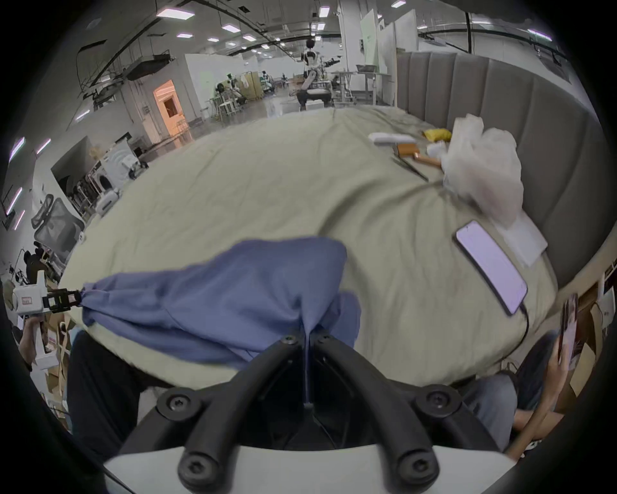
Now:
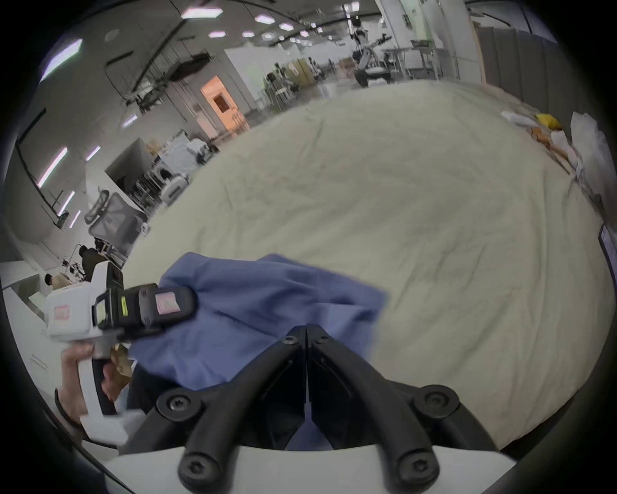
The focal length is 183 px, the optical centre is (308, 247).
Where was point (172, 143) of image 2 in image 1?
[114, 150]
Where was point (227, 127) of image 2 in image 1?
[170, 134]
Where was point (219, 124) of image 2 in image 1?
[164, 130]
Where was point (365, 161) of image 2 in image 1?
[214, 194]
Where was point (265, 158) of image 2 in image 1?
[169, 185]
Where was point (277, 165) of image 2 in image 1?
[172, 193]
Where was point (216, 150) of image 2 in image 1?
[146, 167]
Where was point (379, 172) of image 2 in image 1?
[216, 203]
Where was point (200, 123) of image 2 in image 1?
[145, 127]
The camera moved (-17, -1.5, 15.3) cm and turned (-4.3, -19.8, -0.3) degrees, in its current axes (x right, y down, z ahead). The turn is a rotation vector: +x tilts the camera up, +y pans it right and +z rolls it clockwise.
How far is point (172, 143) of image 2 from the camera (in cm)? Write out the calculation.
Same point in image 1: (114, 150)
Lens distortion: too large to triangulate
Depth: about 186.4 cm
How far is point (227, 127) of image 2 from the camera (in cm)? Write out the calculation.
Same point in image 1: (170, 134)
Lens distortion: too large to triangulate
Depth: about 566.0 cm
